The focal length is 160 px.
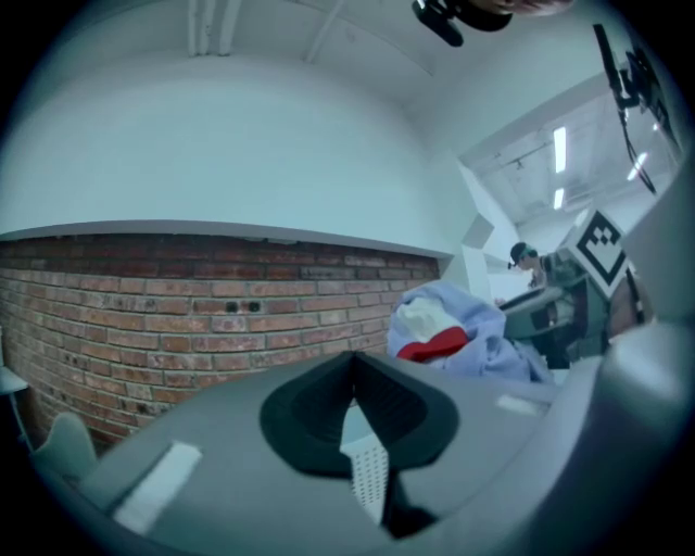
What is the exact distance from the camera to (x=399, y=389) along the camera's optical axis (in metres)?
0.065

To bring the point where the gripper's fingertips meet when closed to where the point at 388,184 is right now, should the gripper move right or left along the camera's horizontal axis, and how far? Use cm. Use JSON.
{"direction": "right", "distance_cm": 17.9}

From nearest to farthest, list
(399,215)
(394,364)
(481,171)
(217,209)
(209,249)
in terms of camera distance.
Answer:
(394,364)
(217,209)
(209,249)
(399,215)
(481,171)

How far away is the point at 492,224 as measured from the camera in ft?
3.044

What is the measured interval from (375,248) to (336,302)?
28.9cm

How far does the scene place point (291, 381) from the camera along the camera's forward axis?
65 millimetres

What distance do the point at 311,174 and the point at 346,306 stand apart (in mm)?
521

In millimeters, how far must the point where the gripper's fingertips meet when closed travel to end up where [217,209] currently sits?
502

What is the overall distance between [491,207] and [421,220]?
2220 mm

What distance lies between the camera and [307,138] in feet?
1.789

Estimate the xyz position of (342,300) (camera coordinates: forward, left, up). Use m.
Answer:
(0.651, 0.027, -0.109)

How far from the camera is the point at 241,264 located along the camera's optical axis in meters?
0.494

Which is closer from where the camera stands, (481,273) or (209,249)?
(209,249)

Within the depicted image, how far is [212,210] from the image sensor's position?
35.5 centimetres

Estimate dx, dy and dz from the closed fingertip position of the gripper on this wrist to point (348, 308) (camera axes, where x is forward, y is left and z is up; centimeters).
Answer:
(54.5, 1.3, -9.2)

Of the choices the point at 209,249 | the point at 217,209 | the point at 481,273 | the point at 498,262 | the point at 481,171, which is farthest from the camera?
the point at 481,171

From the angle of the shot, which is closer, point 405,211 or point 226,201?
point 226,201

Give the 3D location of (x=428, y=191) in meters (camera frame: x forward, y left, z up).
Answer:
(0.926, -0.505, 0.522)

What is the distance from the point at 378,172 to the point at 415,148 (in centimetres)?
65.0

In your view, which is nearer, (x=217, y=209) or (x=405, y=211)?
(x=217, y=209)

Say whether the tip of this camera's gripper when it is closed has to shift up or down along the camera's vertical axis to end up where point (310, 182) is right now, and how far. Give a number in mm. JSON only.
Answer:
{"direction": "up", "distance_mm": 364}

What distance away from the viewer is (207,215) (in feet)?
1.141

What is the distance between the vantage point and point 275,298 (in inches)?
20.85

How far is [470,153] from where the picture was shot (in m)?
0.902

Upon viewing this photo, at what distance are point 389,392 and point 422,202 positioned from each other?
3.266 feet

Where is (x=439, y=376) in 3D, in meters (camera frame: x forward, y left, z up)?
(0.065, -0.043, -0.049)

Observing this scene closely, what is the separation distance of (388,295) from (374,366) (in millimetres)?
707
